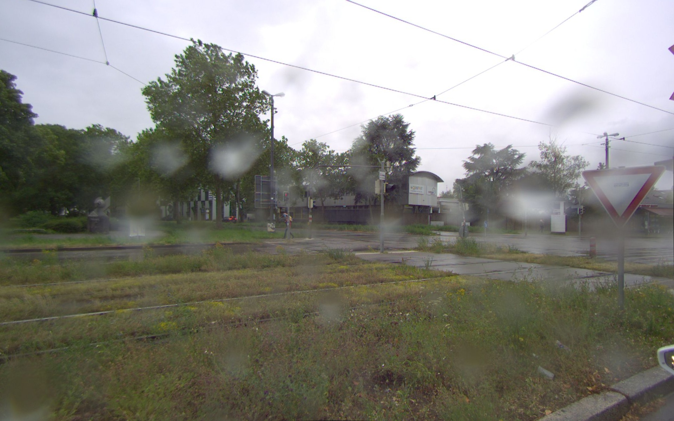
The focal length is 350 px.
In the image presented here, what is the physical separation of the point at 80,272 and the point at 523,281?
9.62m

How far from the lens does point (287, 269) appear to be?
352 inches

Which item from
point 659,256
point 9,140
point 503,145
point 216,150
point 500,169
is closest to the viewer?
point 659,256

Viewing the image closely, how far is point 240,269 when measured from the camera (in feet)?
29.3

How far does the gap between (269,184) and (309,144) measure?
93.8ft

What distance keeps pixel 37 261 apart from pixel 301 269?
20.7 feet

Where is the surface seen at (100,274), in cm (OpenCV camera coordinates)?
(-561, 140, 810)

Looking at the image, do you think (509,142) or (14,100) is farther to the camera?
(509,142)

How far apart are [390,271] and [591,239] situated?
9.54 metres

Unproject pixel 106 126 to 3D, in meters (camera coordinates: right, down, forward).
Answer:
(-44.85, -15.96, 66.50)

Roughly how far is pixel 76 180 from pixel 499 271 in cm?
5241

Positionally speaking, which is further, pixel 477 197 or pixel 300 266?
pixel 477 197

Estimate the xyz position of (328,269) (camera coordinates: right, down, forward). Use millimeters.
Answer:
(-297, 1439, 9139)

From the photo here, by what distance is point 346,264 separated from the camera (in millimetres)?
9993

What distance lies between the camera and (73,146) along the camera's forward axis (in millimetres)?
43090

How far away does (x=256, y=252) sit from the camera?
35.2 feet

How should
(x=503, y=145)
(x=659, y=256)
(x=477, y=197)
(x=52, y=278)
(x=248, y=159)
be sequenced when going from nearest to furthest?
1. (x=52, y=278)
2. (x=659, y=256)
3. (x=248, y=159)
4. (x=477, y=197)
5. (x=503, y=145)

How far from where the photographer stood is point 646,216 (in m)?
50.1

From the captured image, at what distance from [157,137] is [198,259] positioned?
108ft

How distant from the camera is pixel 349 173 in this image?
51.6m

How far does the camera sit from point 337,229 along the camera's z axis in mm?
42975

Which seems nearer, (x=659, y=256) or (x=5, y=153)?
(x=659, y=256)

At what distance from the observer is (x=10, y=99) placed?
70.5ft
